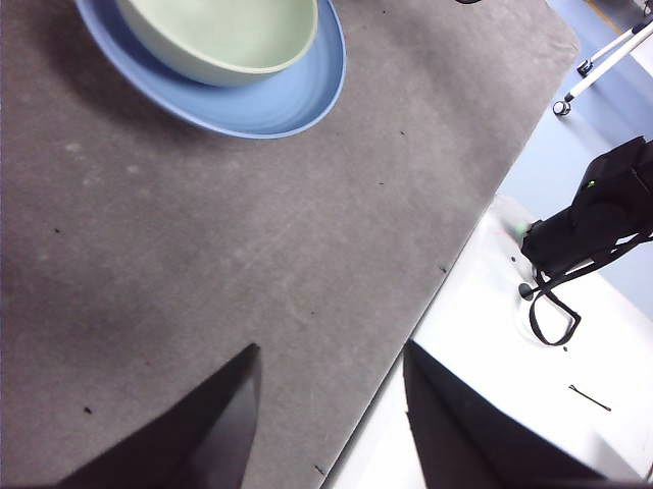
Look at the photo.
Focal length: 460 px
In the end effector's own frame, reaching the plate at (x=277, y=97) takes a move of 50 mm to the left, 51 mm up and 310 mm forward.
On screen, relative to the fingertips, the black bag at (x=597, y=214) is higher.
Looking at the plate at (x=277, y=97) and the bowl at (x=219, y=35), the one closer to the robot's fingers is the plate.
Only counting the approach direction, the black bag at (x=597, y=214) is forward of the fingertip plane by 301 mm.
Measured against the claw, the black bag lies right.
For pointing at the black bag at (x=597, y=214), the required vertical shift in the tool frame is down.
